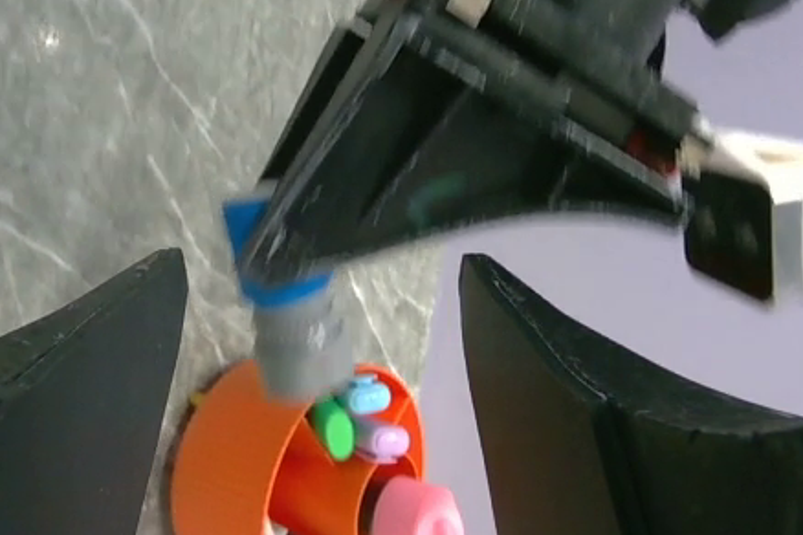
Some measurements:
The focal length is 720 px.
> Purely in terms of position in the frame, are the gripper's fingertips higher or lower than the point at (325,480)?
higher
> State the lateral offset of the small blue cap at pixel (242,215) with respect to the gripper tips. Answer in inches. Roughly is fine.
1 in left
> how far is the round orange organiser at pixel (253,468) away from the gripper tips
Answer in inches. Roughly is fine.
10 in
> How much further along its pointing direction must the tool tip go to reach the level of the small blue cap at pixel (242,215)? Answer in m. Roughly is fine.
0.04 m
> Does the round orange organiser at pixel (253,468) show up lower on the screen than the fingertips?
yes
